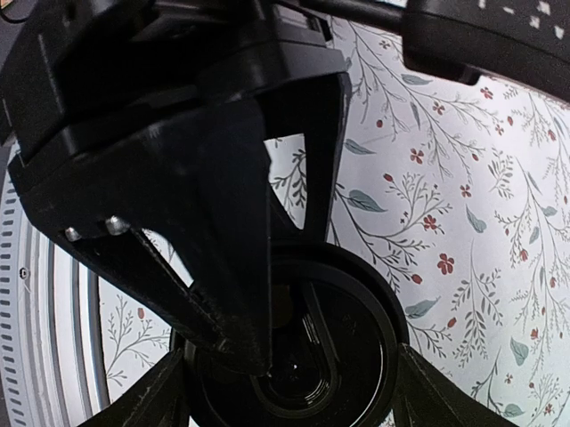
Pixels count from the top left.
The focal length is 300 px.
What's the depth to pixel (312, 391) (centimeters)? 9.1 centimeters
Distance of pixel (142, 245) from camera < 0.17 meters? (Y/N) Y
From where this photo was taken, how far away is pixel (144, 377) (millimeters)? 72 millimeters
